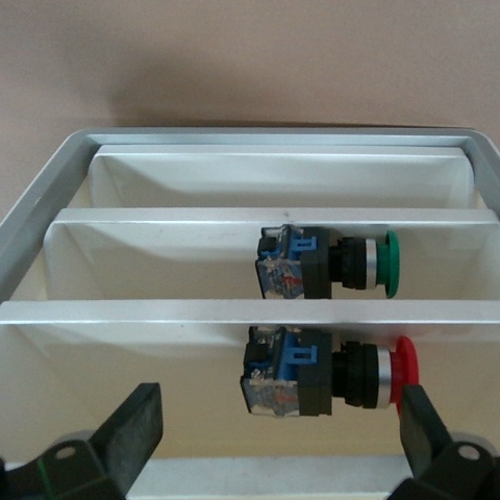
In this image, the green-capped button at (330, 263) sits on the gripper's right.
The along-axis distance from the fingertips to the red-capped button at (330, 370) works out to 0.015 m.
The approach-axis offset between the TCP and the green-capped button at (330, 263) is 0.062 m.
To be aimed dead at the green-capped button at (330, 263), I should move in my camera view up.
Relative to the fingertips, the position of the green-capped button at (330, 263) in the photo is higher.
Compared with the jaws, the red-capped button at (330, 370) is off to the right.
